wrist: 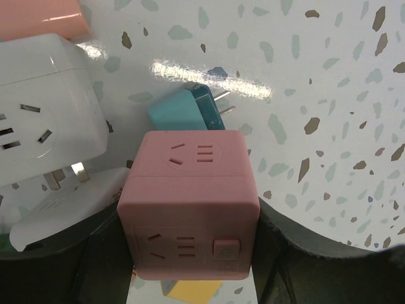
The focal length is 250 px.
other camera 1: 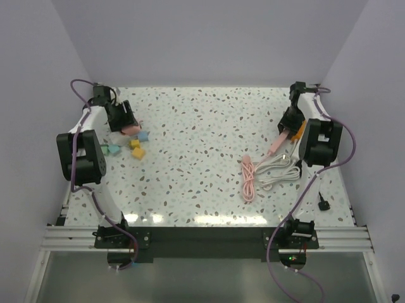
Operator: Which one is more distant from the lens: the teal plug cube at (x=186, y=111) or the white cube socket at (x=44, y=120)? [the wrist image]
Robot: teal plug cube
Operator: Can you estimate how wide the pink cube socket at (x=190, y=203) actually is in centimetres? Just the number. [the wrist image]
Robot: 5.7
